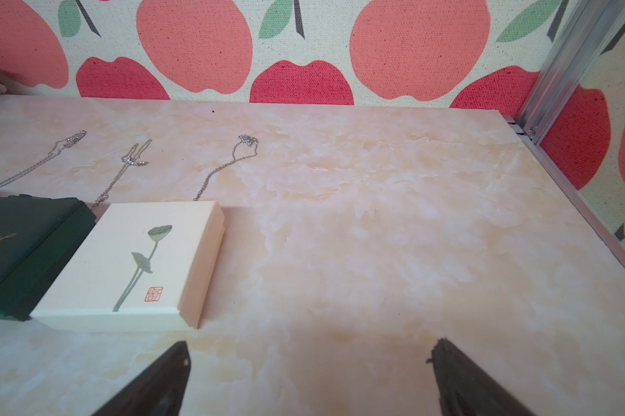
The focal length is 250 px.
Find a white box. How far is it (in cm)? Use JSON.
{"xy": [133, 279], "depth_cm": 15.8}
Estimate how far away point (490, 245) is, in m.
0.21
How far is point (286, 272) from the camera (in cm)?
19.7
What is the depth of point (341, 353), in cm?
15.9
